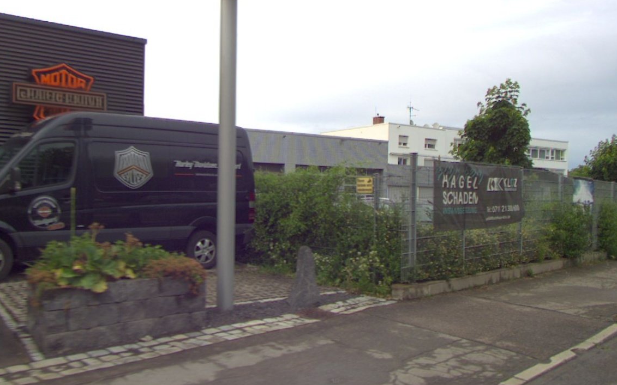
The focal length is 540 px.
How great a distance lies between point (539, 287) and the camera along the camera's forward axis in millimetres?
9957

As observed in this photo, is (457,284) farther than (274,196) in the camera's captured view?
No

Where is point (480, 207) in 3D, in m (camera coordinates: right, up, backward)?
(2.91, -0.25, -9.85)

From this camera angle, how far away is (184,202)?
922cm

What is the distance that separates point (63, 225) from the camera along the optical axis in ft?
25.7

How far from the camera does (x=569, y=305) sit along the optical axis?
8468 millimetres

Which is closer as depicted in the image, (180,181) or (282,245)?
(180,181)

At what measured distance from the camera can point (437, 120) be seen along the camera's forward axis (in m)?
73.1

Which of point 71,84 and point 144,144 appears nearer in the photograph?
point 144,144

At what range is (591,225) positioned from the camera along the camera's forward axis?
49.5 feet

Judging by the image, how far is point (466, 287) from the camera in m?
9.31

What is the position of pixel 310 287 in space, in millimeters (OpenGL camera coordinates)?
(6, -1240, -7340)

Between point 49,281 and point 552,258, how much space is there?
11042 mm

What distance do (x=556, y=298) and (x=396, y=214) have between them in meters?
2.81

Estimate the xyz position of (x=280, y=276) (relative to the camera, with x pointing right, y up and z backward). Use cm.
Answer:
(-50, -139, -932)

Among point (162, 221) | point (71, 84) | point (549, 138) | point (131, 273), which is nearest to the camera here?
point (131, 273)

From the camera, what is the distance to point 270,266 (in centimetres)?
1006

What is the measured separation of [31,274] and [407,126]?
63.9m

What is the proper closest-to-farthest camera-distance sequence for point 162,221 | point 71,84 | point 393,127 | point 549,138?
1. point 162,221
2. point 71,84
3. point 393,127
4. point 549,138

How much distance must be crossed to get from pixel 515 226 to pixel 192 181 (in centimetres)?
644

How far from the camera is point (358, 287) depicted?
8290 mm

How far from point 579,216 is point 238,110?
10.1 meters

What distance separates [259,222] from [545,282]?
535 cm
